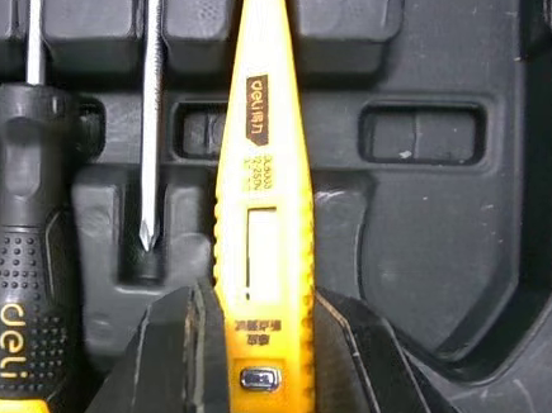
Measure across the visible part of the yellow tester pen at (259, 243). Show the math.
Actual span ~ 1.9 cm
Edge pixels: (214, 244), (314, 243)
Span in the image = sqrt((314 - 214)**2 + (244 - 243)**2) = 100 px
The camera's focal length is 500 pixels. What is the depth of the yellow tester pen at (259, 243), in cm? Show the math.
Distance from the camera = focal length * actual span / span in the image = 500 * 1.9 / 100 = 9.5 cm
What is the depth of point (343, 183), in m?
0.108
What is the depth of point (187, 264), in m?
0.109
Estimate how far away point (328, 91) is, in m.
0.108
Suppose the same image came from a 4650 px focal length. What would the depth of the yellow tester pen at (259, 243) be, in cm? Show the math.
Distance from the camera = focal length * actual span / span in the image = 4650 * 1.9 / 100 = 88.3 cm
